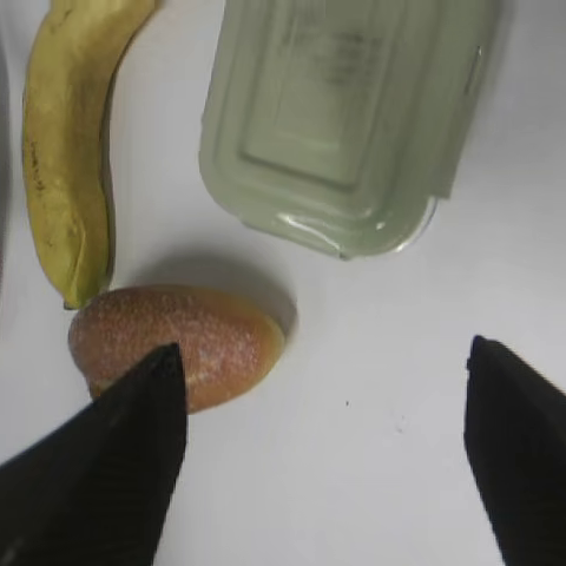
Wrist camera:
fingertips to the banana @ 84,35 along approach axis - 212mm.
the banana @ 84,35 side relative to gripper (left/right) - Left.
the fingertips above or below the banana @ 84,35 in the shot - Below.
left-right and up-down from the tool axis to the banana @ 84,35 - 114mm to the left / 55mm up.
